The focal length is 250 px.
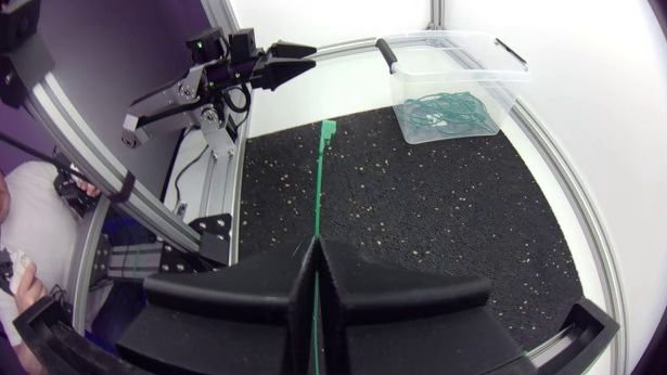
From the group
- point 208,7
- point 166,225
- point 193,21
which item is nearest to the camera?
point 166,225

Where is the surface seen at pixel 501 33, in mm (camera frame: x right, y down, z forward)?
(462, -402, 447)

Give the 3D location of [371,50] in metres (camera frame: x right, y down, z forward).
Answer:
(0.140, -0.481, 0.768)

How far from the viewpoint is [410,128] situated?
44.4 cm

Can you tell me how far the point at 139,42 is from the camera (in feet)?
3.53

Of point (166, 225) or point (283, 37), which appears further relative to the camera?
point (283, 37)

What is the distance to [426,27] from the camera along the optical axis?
737 millimetres

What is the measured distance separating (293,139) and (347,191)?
0.19 meters

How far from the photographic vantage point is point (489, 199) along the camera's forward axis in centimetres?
37.9

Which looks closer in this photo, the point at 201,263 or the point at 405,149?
the point at 201,263

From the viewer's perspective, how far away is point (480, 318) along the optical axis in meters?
0.04

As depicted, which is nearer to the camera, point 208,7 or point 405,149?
point 405,149

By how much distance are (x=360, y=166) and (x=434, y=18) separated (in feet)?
2.27

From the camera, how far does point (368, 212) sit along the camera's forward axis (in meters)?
0.41

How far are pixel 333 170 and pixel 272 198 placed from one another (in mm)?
127

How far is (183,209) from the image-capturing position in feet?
1.56

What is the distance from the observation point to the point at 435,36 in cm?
41.6

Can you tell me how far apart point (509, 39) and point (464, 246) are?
0.54 meters

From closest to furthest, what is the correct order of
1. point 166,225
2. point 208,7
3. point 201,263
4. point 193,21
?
1. point 166,225
2. point 201,263
3. point 208,7
4. point 193,21

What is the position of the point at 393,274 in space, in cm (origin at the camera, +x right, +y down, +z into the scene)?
(1.4, 2.0, 5.3)

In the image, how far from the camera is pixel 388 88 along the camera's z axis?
2.030 ft

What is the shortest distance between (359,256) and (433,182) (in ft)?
1.27
